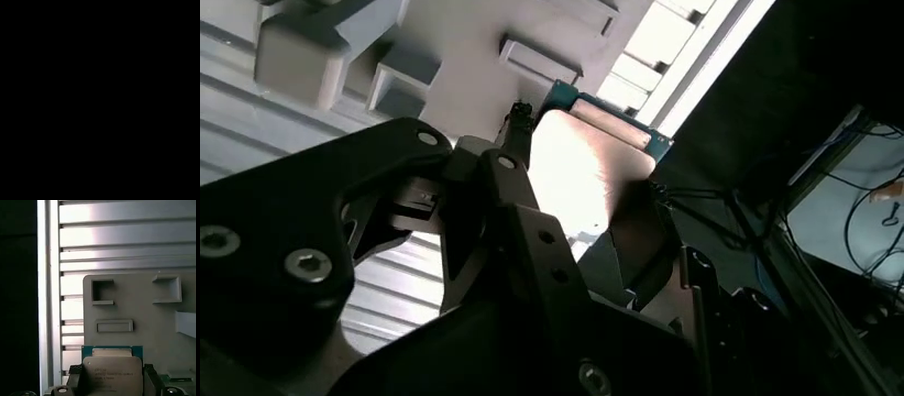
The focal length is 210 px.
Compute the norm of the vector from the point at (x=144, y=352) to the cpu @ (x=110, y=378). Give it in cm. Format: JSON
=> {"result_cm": 19.0}
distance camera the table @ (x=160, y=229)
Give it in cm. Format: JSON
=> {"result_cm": 33.8}
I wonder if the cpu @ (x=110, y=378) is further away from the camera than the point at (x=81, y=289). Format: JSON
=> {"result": false}
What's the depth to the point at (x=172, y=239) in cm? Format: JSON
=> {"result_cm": 33.6}
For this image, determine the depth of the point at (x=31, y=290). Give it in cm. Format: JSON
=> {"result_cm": 120.5}
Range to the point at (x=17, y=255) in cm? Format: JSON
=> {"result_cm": 121.4}
